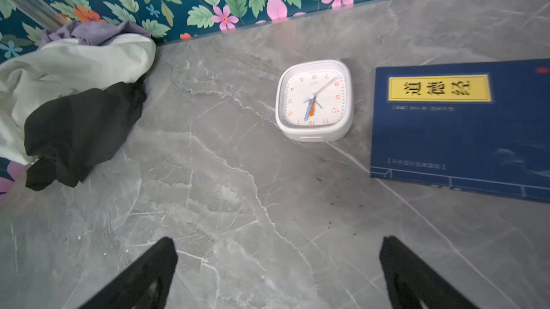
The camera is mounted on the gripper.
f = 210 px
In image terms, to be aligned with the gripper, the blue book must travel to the left.
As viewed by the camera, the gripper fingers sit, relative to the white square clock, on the left.
